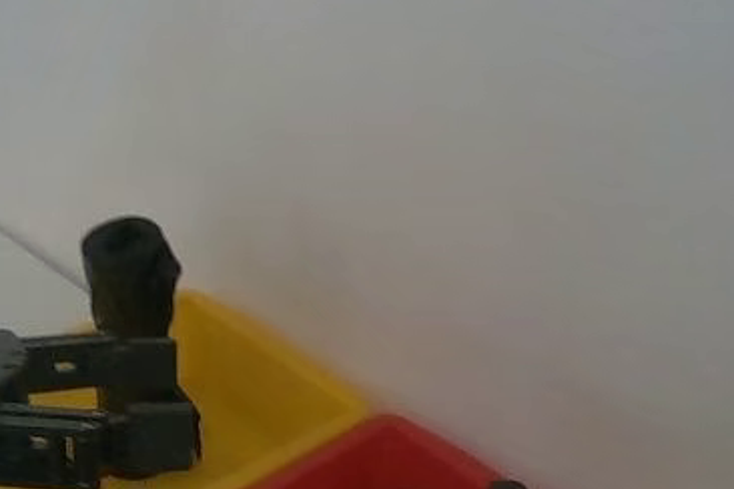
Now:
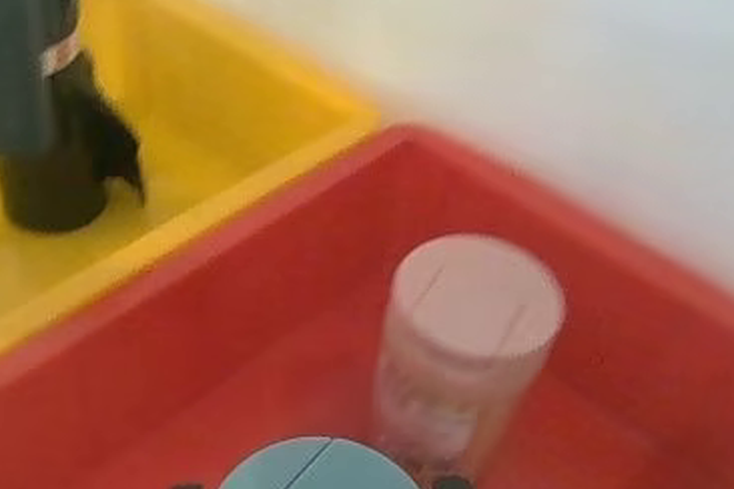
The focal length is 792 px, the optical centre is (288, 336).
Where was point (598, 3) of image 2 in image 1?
[504, 347]
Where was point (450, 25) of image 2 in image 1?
[415, 351]
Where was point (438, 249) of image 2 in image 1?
out of view
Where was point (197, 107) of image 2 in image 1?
[242, 391]
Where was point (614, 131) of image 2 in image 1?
[523, 426]
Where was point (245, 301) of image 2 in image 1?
out of view
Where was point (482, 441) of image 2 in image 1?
out of view
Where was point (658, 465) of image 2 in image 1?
out of view
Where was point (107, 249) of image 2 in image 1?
out of view
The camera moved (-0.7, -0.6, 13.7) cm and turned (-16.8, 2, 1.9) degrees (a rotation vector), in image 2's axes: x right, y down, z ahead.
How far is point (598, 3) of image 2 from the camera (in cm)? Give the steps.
Same point in image 1: (504, 347)
Lens distortion: small
Without the rotation = (504, 347) rotated by (16.8, -2, -1.9) degrees = (479, 103)
Disparity in x = 479 − 598 = -119 px
Pixels from centre = 479 − 288 = 191 px
Depth = (focal length × move right − pixels from centre × move ahead) / disparity = (792 × (-0.7) − 191 × 13.7) / (-119) = (-554.4 − 2616.7) / (-119) = -3171.1 / (-119) = 26.6 cm
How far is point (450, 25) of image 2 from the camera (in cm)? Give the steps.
Same point in image 1: (415, 351)
Lens distortion: small
Without the rotation = (415, 351) rotated by (16.8, -2, -1.9) degrees = (387, 110)
Disparity in y = 110 − 25 = 85 px
Pixels from centre = 110 − 336 = -226 px
Depth = (focal length × move down − pixels from centre × move ahead) / disparity = (792 × (-0.6) − (-226) × 13.7) / 85 = (-475.2 − (-3096.2)) / 85 = 2621 / 85 = 30.8 cm
